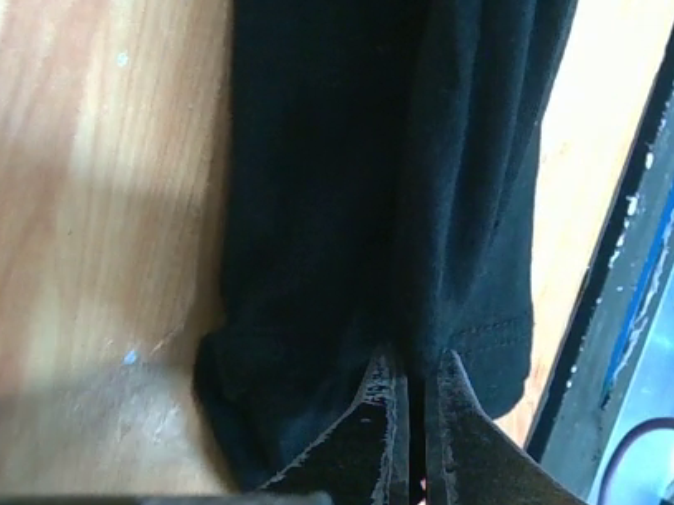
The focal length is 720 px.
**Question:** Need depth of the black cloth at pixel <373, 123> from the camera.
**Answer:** The black cloth at pixel <373, 123> sits about 5.5 in away.

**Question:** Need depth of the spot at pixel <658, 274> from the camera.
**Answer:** The spot at pixel <658, 274> sits about 15.7 in away.

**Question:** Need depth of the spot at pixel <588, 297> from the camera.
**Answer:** The spot at pixel <588, 297> sits about 13.9 in away.

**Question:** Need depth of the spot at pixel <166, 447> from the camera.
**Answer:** The spot at pixel <166, 447> sits about 5.9 in away.

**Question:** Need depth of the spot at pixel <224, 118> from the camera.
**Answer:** The spot at pixel <224, 118> sits about 5.3 in away.

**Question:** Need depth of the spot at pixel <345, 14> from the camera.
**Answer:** The spot at pixel <345, 14> sits about 5.4 in away.

